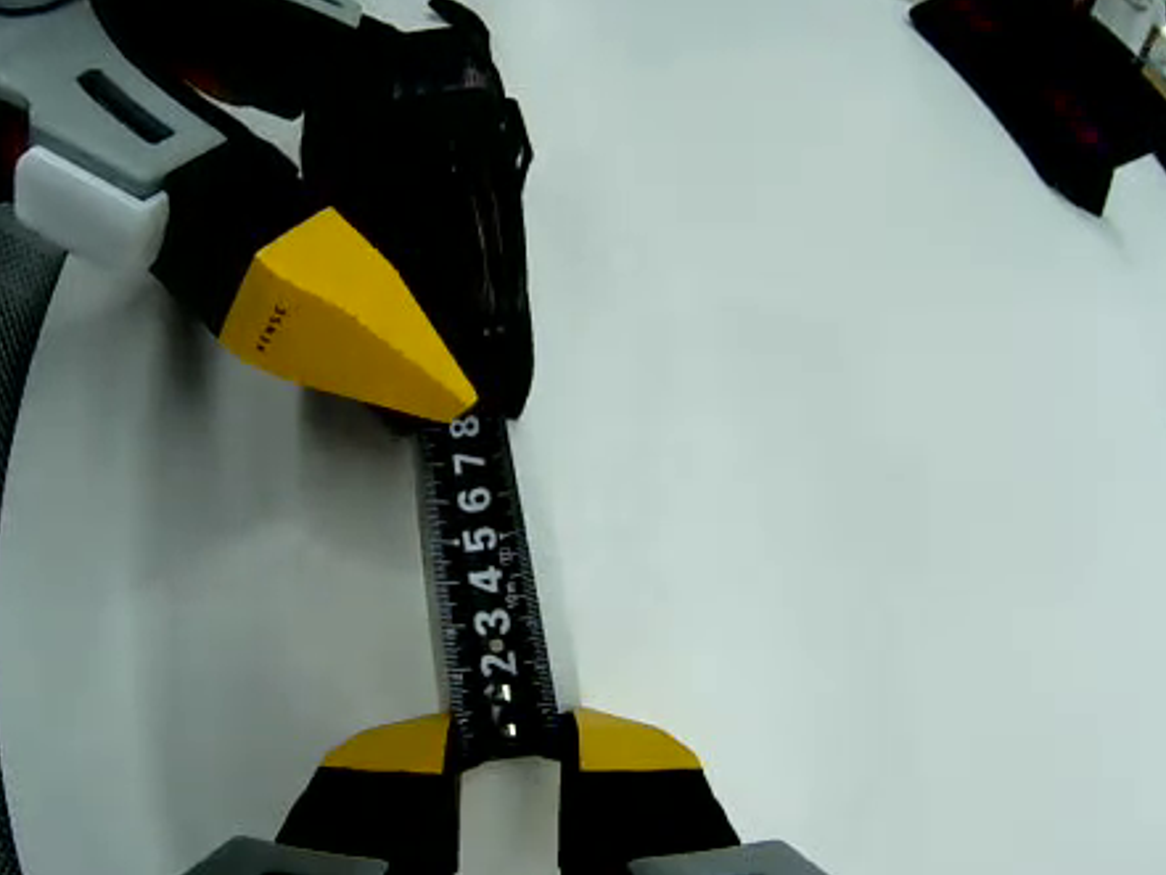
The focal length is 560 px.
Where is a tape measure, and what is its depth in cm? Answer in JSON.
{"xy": [501, 701], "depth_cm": 10.9}
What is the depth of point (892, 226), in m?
0.18
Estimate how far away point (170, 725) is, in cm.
12.5
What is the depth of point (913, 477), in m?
0.14
